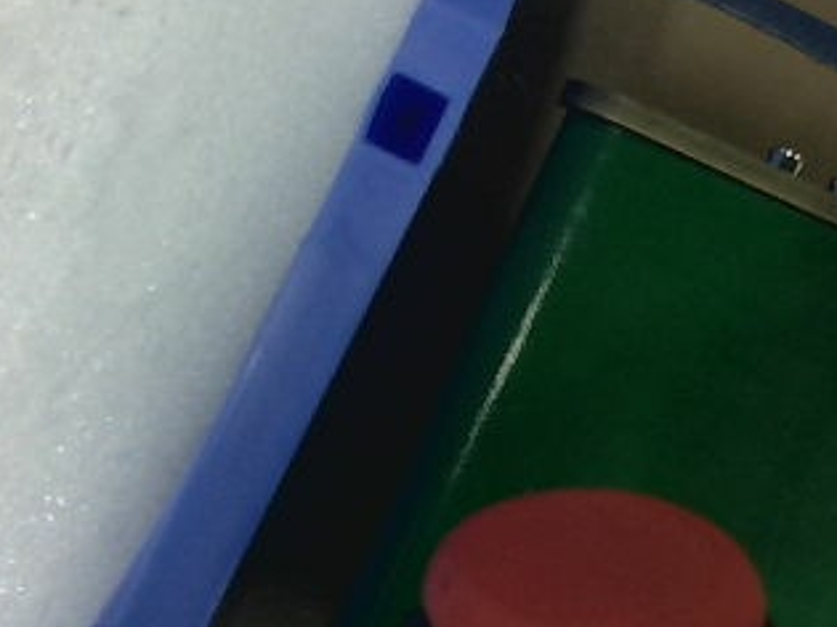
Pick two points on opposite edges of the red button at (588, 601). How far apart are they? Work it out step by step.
Actual size ≈ 4.1 cm
Edges: (423, 593), (763, 610)
Size in the image = √((763 − 423)² + (610 − 593)²) = 340 px
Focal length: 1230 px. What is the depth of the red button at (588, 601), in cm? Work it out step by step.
Distance from the camera = focal length × actual size ÷ size in the image = 1230 × 4.1 ÷ 340 = 14.8 cm
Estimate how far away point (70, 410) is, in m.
0.272
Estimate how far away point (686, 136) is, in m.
0.234
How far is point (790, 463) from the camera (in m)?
0.243
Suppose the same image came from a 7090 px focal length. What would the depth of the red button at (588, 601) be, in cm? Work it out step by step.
Distance from the camera = focal length × actual size ÷ size in the image = 7090 × 4.1 ÷ 340 = 85.5 cm
